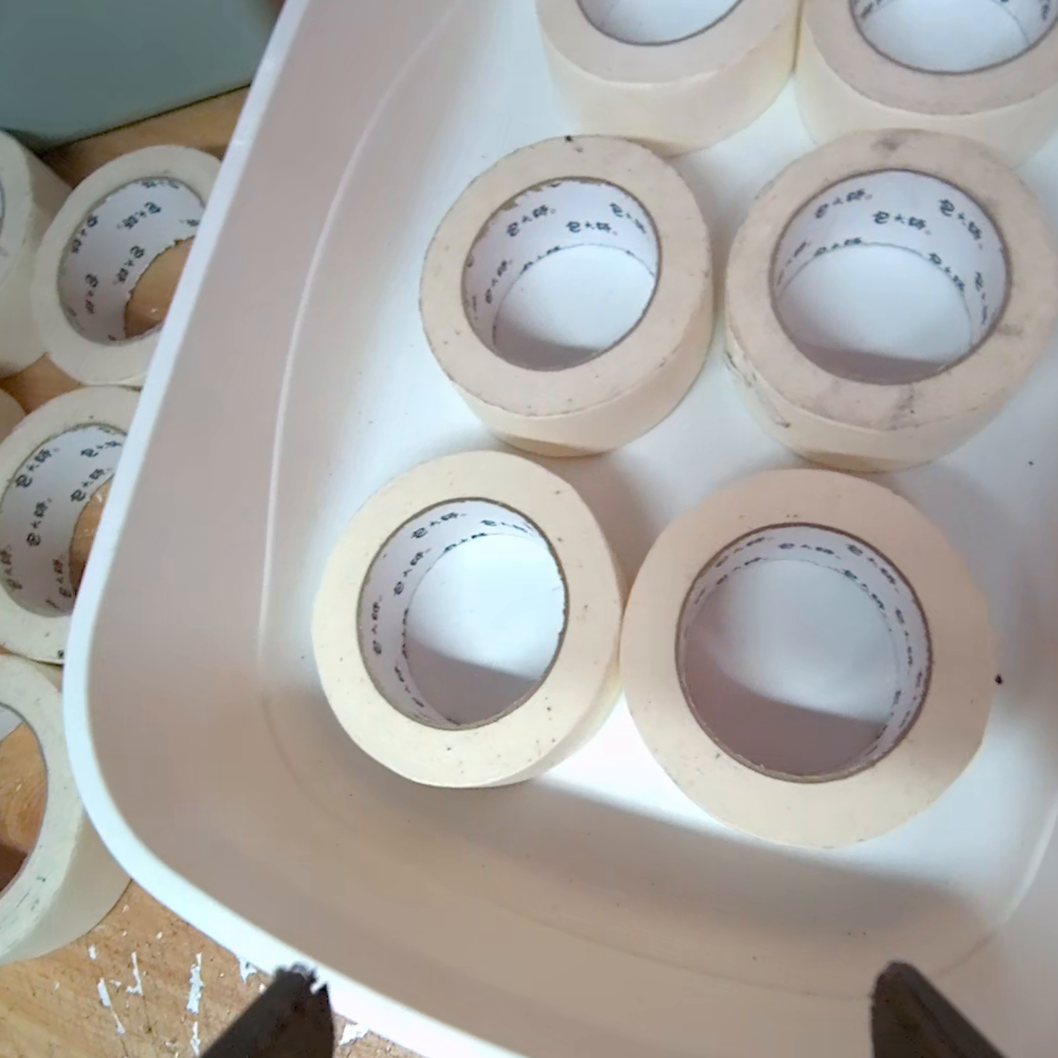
Jaw opening for the roll located at column 583, row 190? Use metres. Format: JSON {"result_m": 0.099}
Estimate depth: the roll located at column 583, row 190. Use metres. Format: JSON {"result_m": 0.252}
